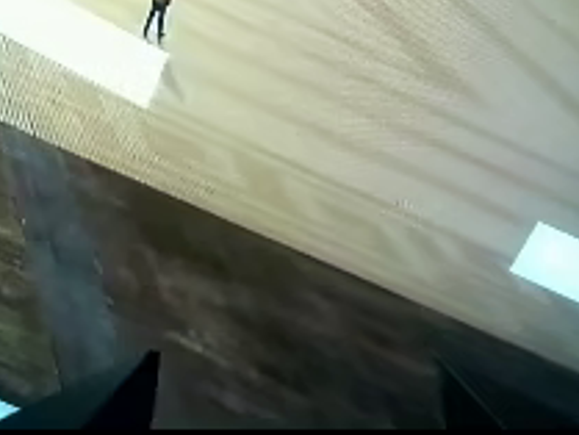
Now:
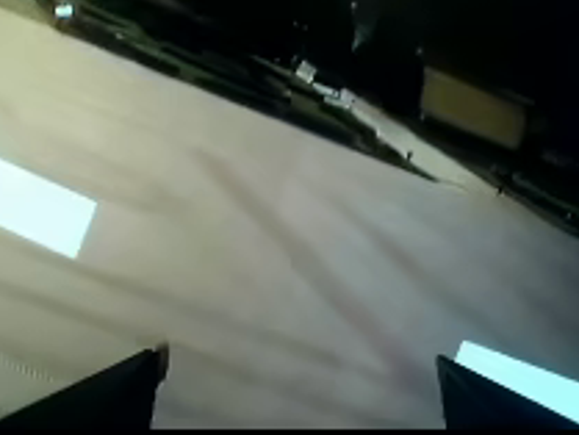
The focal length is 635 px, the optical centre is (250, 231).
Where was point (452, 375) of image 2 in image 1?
on the gripper
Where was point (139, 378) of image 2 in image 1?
on the gripper
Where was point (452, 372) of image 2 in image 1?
on the gripper
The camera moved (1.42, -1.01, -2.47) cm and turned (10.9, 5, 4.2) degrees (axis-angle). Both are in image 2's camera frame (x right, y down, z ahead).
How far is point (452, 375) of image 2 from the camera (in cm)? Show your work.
Match in image 1: it moves with the camera, so can't triangulate
Depth ≈ 15.0 cm
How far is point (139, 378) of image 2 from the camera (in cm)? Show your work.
Match in image 1: it moves with the camera, so can't triangulate
Depth ≈ 15.0 cm
